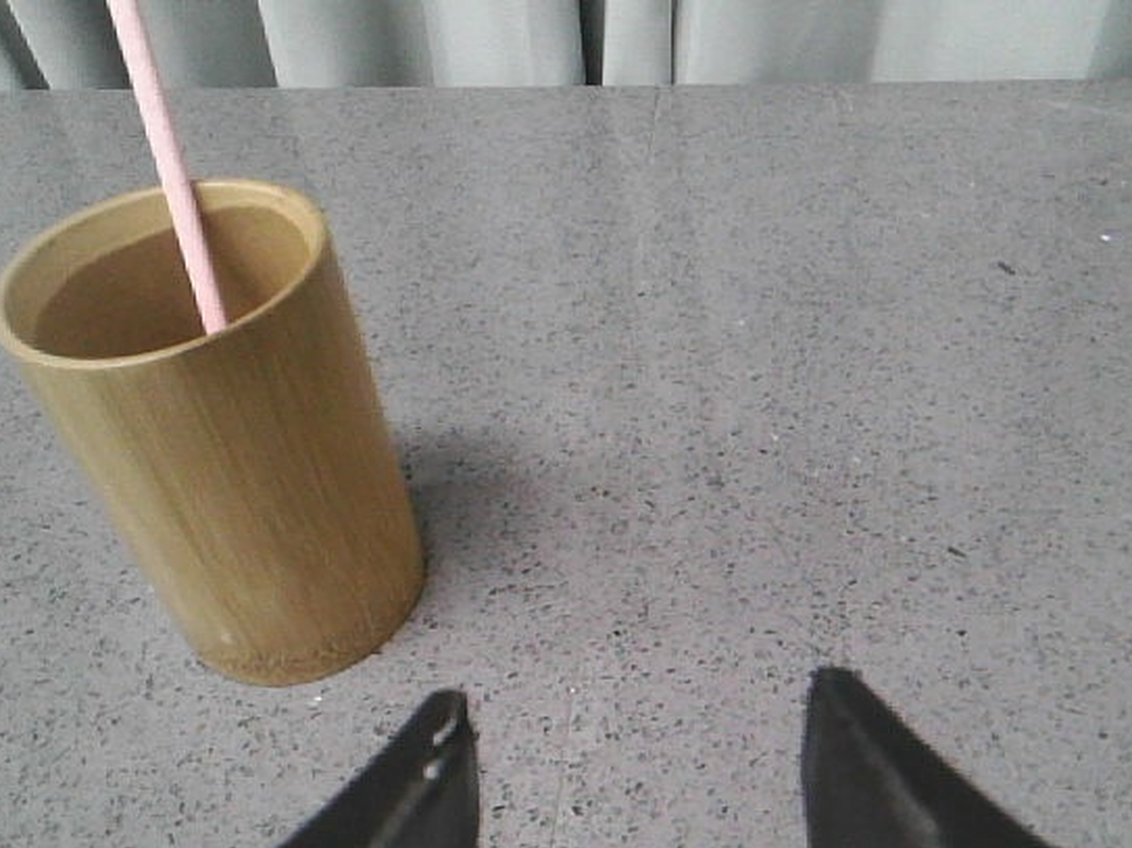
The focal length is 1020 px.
Determine the physical width of the yellow-brown bamboo holder.
7.6cm.
How far into the scene is the pale pink chopstick, counting from the camera?
26.7cm.
What's the physical length of the yellow-brown bamboo holder?
14.7cm.
What's the distance between the pale pink chopstick at (161,155) and the yellow-brown bamboo holder at (232,471)?
8.6cm.
At what distance from the camera does the yellow-brown bamboo holder appear?
25.2cm.
